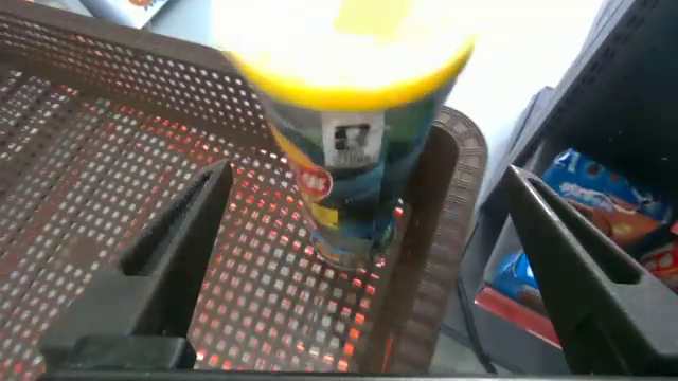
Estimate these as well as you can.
Q: In this picture, how far from the camera is pixel (237, 355)? Answer in a sentence.
A: The range from the camera to pixel (237, 355) is 26.2 centimeters.
Q: Looking at this photo, would you say pixel (283, 123) is nearer to the camera than pixel (550, 120)? Reply YES or NO.
A: YES
Q: Can you measure pixel (70, 123) to pixel (616, 257)? Answer in a sentence.
A: The 3D distance between pixel (70, 123) and pixel (616, 257) comes to 45.2 centimeters.
Q: Quick one: depth of pixel (409, 279)? Answer in a sentence.
A: The camera is separated from pixel (409, 279) by 21.5 centimeters.
Q: What depth does the camera see pixel (70, 123) at? Answer in a sentence.
A: Pixel (70, 123) lies at roughly 35.6 centimeters from the camera.
Q: Pixel (616, 257) is less than 13 centimeters from camera, true? Reply YES or NO.
A: YES
